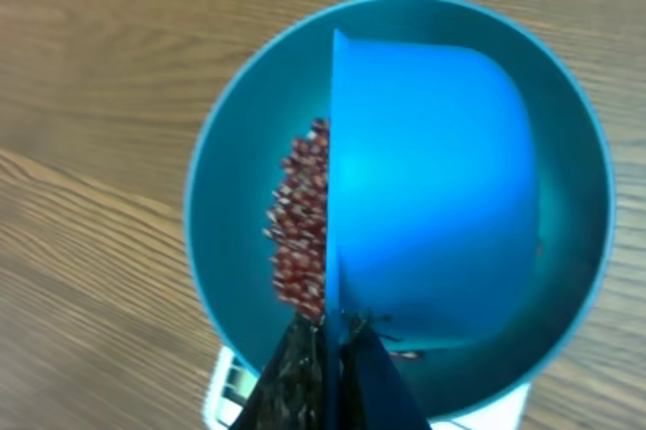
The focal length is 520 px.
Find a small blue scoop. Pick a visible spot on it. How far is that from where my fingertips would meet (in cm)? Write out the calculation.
Where the fingertips would meet: pixel (343, 347), depth ≈ 9.5 cm
Small blue scoop: pixel (432, 194), depth ≈ 10.4 cm
Forward = object depth - fingertip depth = 10.4 - 9.5 = 0.9 cm
Right of the fingertips ≈ 1.8 cm
Down from the fingertips ≈ -2.7 cm
Straight-line distance = √(forward² + right² + down²) = √(0.9² + 1.8² + (-2.7)²) = 3.4 cm
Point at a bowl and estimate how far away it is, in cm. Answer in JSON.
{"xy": [275, 96], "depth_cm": 24.8}
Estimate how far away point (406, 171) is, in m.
0.104
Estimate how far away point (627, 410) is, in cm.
24.2
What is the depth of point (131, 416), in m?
0.313
